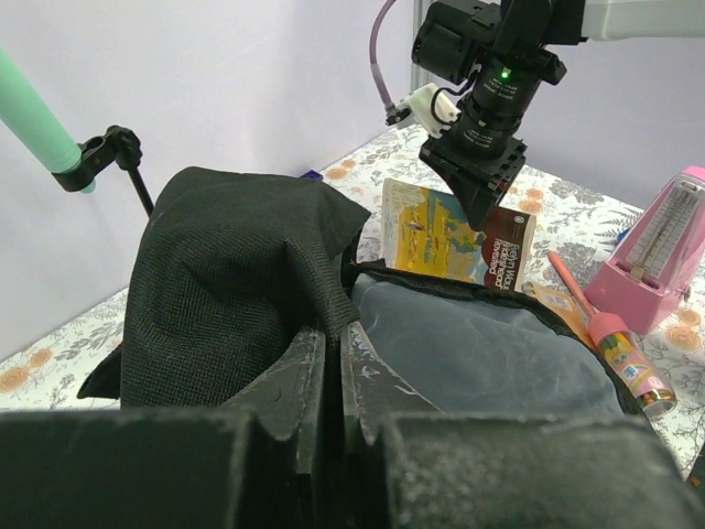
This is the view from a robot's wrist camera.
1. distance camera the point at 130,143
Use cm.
Looks like 42.4 centimetres.
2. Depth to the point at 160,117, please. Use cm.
62.7 centimetres, roughly.
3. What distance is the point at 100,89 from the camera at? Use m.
That's 0.555 metres.
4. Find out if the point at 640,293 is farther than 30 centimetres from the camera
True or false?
True.
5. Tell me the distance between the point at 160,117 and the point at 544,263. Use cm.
Estimated: 58.5 centimetres.
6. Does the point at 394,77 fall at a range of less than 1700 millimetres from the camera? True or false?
True.
